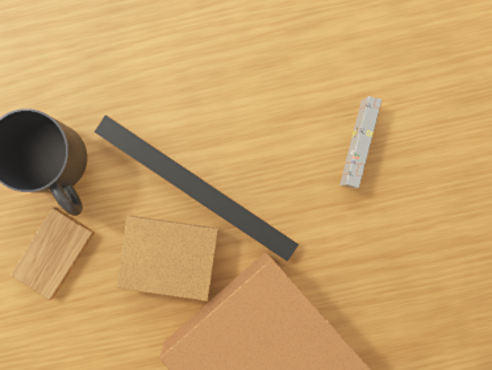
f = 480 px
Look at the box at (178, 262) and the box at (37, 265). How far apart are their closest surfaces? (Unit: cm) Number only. 3.3
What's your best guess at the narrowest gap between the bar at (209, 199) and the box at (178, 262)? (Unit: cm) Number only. 1.1
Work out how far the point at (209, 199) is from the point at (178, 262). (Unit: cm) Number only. 6.8
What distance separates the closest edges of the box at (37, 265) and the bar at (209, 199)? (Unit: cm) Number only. 8.1
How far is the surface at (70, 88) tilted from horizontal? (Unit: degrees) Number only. 0
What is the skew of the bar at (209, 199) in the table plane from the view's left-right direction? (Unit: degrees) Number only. 34
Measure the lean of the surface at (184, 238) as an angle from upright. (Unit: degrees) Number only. 90
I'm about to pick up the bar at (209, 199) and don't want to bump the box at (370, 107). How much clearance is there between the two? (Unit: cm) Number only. 7.0
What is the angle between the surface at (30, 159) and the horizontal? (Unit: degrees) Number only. 0
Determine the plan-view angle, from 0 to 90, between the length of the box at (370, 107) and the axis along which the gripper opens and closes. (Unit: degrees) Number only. 75
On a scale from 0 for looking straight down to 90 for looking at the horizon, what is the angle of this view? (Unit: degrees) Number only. 5
